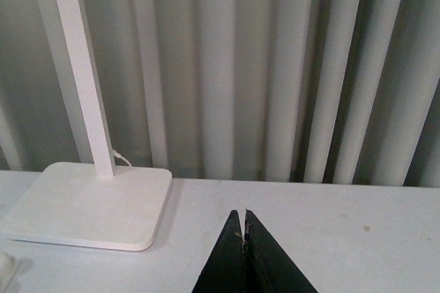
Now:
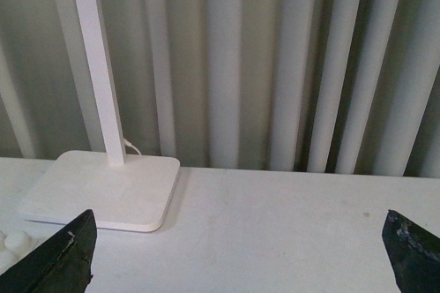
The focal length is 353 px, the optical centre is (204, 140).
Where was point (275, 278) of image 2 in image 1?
out of view
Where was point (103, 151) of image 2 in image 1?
[91, 162]
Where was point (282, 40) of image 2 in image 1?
[277, 45]
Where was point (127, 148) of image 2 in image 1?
[116, 159]
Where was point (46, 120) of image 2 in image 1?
[32, 129]
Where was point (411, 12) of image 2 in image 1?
[412, 17]
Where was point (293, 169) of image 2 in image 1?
[289, 178]
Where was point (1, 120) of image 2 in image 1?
out of view
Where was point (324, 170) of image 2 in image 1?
[322, 180]
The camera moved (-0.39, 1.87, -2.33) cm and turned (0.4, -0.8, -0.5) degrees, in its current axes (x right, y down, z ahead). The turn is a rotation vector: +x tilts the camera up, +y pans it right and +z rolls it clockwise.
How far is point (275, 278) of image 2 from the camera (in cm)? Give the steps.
Same point in image 1: out of view, so can't triangulate
Depth by eye ≈ 38.4 cm
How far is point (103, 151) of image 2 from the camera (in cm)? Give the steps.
Same point in image 1: (91, 162)
Lens distortion: small
Without the rotation = (91, 162) rotated by (-0.4, 0.8, 0.5) degrees = (96, 163)
Disparity in y = 163 − 151 = 12 px
Pixels from centre = 163 − 140 = 23 px
Depth = (focal length × move down − pixels from centre × move ahead) / disparity = (353 × 1.87 − 23 × (-2.33)) / 12 = (660.11 − (-53.59)) / 12 = 713.7 / 12 = 59.5 cm
